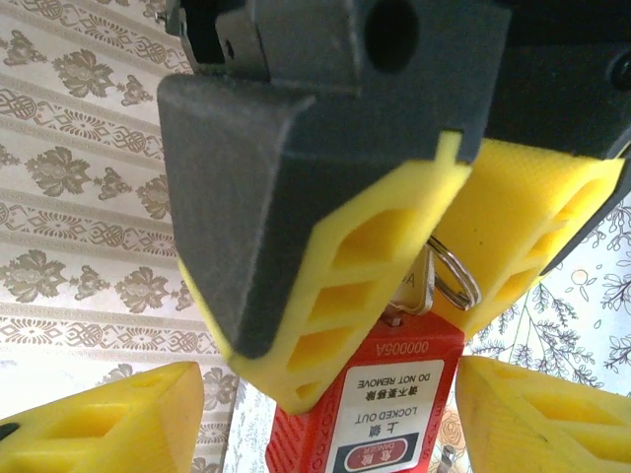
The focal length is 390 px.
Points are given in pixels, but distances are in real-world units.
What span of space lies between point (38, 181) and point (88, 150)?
74 millimetres

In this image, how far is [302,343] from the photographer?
63 millimetres

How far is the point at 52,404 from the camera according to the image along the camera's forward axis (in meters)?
0.072

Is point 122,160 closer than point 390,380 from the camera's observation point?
No

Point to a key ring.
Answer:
(455, 281)

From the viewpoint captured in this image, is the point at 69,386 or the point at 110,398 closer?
the point at 110,398

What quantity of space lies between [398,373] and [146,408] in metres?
0.051

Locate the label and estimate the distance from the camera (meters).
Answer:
(389, 389), 0.083 meters

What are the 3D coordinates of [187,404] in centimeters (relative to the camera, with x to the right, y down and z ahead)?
(-3.0, 3.8, 8.7)

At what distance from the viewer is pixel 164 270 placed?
581 millimetres

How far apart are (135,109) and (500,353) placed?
563 mm

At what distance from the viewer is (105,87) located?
1.773ft

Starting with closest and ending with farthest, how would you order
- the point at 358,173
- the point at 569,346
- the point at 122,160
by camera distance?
the point at 358,173 → the point at 569,346 → the point at 122,160

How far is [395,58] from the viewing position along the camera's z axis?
0.035m

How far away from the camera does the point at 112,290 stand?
0.543m

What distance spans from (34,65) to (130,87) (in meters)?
0.114

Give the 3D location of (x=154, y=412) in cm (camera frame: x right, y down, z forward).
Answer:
(-3.1, 3.3, 7.2)

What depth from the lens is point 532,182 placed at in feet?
0.244

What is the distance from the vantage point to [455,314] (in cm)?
9.4
